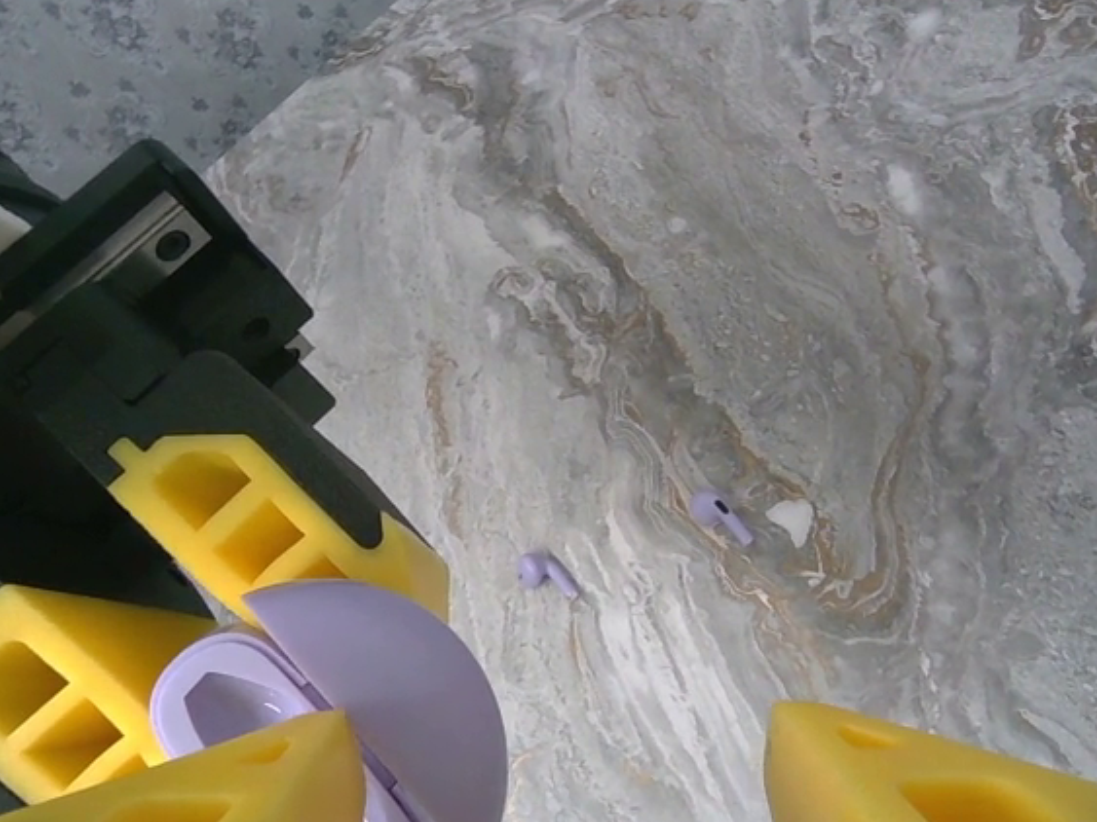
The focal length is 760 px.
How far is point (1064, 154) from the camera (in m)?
0.351
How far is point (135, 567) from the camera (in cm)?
15.2
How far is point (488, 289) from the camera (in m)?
0.448
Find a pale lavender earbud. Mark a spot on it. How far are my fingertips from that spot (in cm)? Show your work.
Where the fingertips would meet: at (565, 742), depth: about 9.4 cm
Pale lavender earbud: at (712, 511), depth: about 33.5 cm
Forward = object depth - fingertip depth = 33.5 - 9.4 = 24.1 cm
Right of the fingertips: about 6.7 cm
Down from the fingertips: about -1.0 cm
Straight-line distance = sqrt(forward^2 + right^2 + down^2) = sqrt(24.1^2 + 6.7^2 + (-1.0)^2) = 25.0 cm
